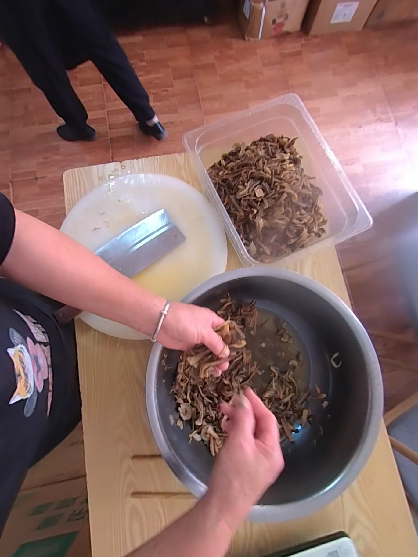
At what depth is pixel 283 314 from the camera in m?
0.465

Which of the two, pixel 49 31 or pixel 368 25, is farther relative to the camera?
pixel 368 25

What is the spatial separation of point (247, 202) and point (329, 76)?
5.783 ft

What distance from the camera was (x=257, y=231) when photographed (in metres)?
0.462

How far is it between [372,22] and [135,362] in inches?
107.40

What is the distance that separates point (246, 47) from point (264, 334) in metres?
1.990

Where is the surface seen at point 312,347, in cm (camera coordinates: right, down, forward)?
(21.4, 14.3, 45.8)

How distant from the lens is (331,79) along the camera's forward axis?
149.2 centimetres

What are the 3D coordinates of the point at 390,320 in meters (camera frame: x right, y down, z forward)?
(0.948, 0.221, 1.156)

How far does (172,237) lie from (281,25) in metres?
2.159

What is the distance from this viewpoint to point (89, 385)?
46.3 cm

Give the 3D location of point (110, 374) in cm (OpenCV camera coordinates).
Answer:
(-20.6, 20.0, 46.3)

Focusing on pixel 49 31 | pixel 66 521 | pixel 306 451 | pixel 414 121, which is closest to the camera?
pixel 306 451

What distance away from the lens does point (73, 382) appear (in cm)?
44.5

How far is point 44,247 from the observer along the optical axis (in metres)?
0.264

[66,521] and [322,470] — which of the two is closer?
[322,470]

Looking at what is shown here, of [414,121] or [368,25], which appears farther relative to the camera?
[368,25]

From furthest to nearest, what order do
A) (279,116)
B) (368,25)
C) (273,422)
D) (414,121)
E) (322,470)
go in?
(368,25), (414,121), (279,116), (322,470), (273,422)

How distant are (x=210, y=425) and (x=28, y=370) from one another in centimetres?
32.4

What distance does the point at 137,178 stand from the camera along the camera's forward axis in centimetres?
50.7

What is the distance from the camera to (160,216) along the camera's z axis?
0.501 m

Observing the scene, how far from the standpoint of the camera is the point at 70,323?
471 millimetres

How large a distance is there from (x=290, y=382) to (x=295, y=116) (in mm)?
567
